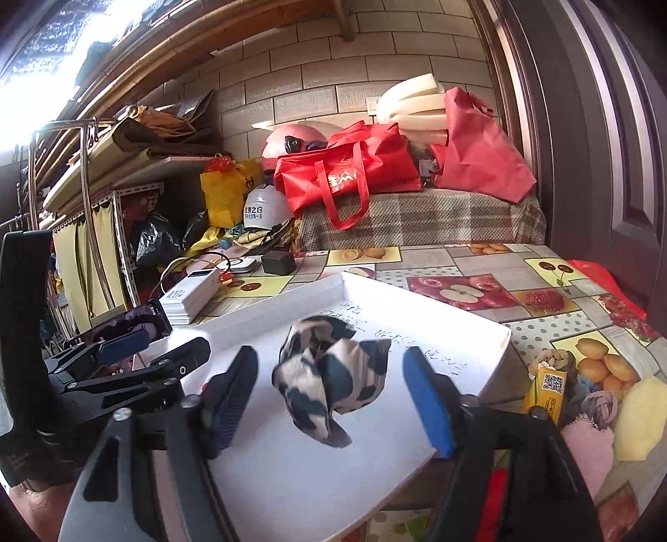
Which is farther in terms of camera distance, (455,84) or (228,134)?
(228,134)

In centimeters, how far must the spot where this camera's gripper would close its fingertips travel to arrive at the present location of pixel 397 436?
9.4

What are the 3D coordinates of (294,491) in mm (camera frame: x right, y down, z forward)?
(-23, 134, 124)

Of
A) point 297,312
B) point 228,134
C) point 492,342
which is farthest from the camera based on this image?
point 228,134

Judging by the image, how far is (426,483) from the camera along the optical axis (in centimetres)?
12.1

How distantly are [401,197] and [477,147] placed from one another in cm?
26.3

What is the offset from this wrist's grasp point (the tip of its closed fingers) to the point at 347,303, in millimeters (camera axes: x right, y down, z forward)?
(22, -8, 235)

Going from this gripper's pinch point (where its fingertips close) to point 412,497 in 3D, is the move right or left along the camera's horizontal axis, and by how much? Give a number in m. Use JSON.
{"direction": "right", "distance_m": 0.050}

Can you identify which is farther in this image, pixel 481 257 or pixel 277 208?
pixel 277 208

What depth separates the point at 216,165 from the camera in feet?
2.51

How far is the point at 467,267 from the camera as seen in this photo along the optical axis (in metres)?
0.44

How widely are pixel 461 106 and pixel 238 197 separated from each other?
0.78m

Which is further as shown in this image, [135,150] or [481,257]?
[135,150]

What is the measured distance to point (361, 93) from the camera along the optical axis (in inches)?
31.96

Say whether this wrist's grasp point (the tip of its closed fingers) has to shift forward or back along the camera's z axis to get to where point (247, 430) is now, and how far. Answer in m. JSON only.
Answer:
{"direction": "forward", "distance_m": 0.045}

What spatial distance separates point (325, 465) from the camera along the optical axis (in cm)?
14.3

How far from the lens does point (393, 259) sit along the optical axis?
1.672 ft

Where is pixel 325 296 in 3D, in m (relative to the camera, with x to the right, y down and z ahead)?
(-0.007, 0.019, 0.359)

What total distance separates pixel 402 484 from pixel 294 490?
0.07 metres

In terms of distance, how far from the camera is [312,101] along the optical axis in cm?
85.7

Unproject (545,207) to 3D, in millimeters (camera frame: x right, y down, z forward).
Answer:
(642, -227, 546)

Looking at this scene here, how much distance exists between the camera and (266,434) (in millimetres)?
170

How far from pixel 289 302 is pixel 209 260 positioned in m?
0.65

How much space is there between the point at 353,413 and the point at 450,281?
0.30m

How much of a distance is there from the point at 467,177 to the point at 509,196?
0.406ft

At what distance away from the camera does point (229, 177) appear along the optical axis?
0.80 m

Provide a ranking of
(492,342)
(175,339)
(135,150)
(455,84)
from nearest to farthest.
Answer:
1. (492,342)
2. (175,339)
3. (135,150)
4. (455,84)
